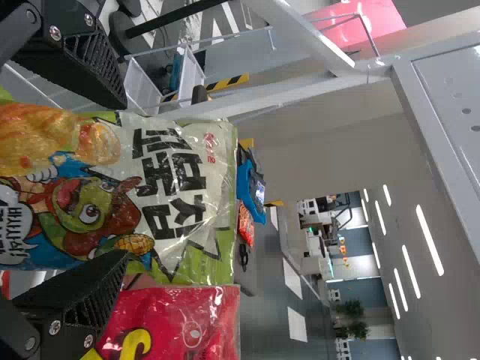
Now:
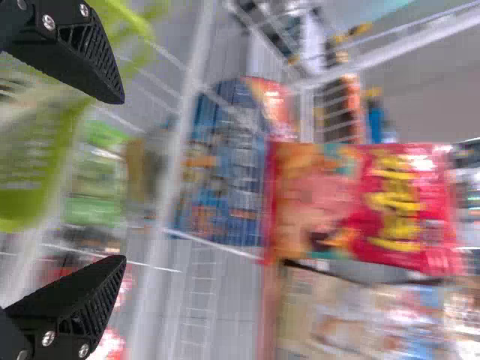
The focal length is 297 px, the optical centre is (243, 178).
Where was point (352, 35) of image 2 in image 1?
[232, 84]
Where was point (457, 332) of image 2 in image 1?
out of view
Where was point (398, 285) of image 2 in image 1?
out of view
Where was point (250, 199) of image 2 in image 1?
out of view
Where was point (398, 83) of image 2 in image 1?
[271, 137]
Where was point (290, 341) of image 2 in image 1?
out of view
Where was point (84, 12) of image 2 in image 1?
on the gripper
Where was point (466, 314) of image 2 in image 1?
out of view
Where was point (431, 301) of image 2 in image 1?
out of view
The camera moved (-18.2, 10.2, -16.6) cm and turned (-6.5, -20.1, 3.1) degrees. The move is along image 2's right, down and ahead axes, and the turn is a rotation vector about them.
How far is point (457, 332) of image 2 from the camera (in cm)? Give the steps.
Same point in image 1: out of view, so can't triangulate
Depth by eye ≈ 26.3 cm
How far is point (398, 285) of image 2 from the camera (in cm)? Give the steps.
Same point in image 1: out of view, so can't triangulate
Depth by eye ≈ 28.6 cm
